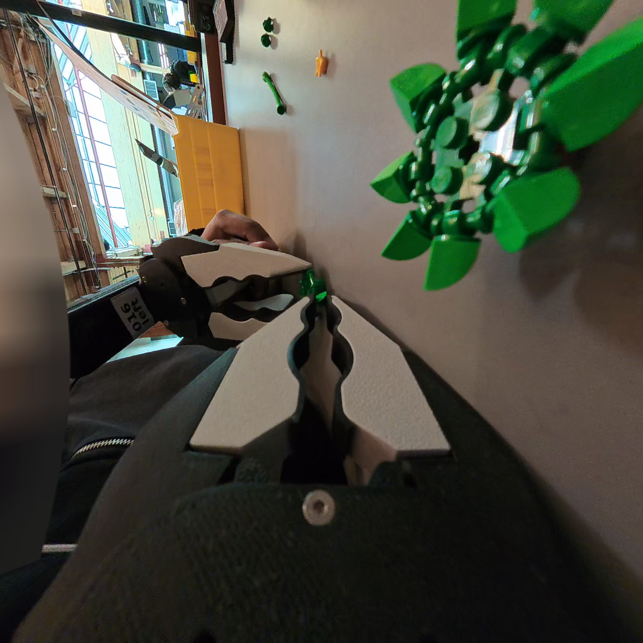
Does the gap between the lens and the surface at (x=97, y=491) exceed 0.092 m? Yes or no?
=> yes
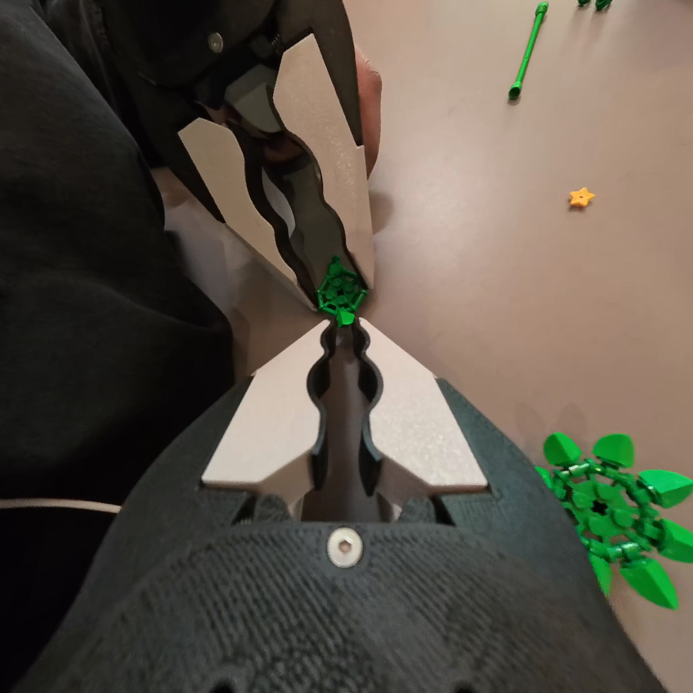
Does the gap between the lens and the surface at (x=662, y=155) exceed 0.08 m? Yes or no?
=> yes
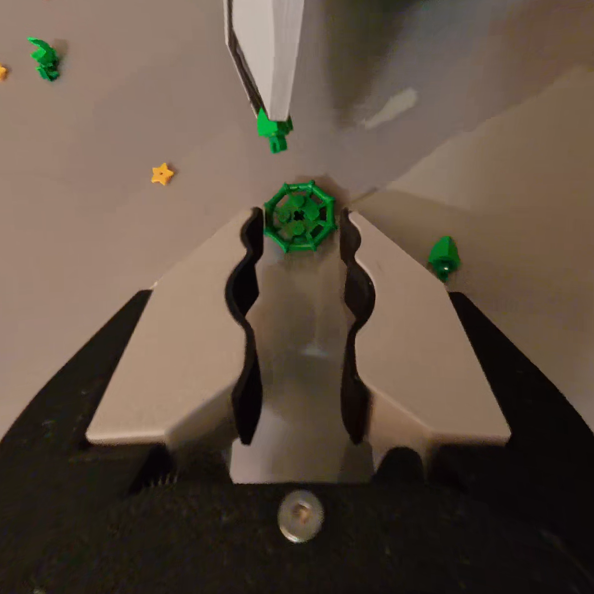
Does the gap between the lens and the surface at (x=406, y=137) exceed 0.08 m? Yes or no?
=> yes
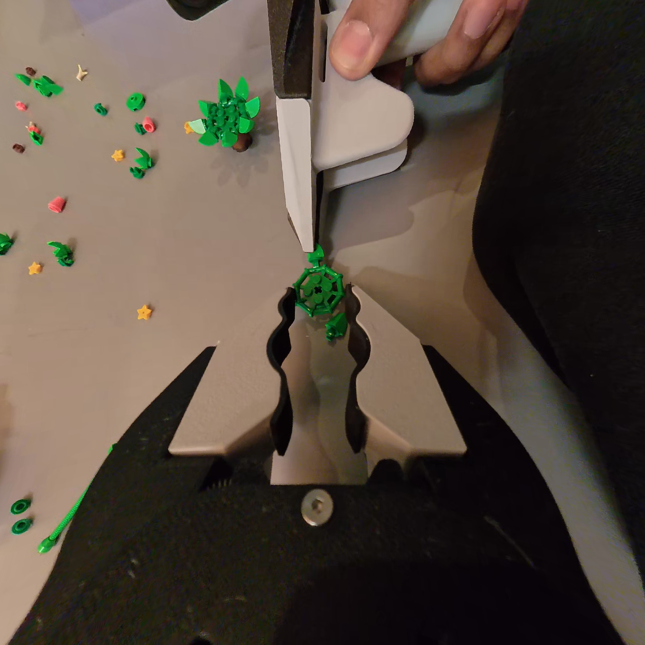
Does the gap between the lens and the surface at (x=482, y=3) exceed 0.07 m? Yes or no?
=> yes
